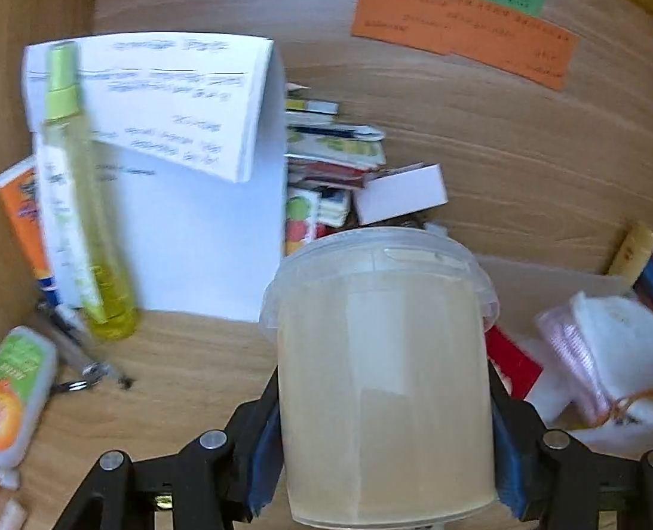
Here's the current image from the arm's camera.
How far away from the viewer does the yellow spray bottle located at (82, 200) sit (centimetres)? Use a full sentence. In this image, the depth of the yellow spray bottle located at (82, 200) is roughly 19.9 cm.
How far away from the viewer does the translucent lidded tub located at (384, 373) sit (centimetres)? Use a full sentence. In this image, the depth of the translucent lidded tub located at (384, 373) is roughly 7.1 cm.
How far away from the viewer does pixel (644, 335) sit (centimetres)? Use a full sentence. In this image, the depth of pixel (644, 335) is roughly 17.9 cm.
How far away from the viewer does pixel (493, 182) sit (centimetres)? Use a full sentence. In this image, the depth of pixel (493, 182) is roughly 34.4 cm.
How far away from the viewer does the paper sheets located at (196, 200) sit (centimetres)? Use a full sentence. In this image, the depth of the paper sheets located at (196, 200) is roughly 23.6 cm.
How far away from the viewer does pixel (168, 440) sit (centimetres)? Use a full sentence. In this image, the depth of pixel (168, 440) is roughly 20.3 cm.
